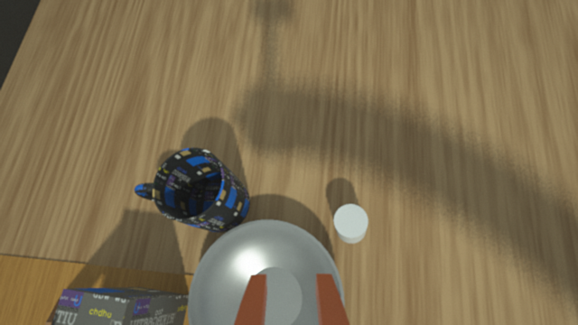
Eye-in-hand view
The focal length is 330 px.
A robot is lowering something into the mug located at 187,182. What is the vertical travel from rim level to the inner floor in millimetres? 86mm
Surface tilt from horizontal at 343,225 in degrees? 0°
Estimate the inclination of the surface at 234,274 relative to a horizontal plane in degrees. 29°
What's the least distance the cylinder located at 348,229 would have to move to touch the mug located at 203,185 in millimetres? 102mm
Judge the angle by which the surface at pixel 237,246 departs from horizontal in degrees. 45°
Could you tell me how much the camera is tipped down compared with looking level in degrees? 67°
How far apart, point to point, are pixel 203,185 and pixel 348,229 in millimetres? 186mm
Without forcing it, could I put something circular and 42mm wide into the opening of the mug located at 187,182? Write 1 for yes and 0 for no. 1
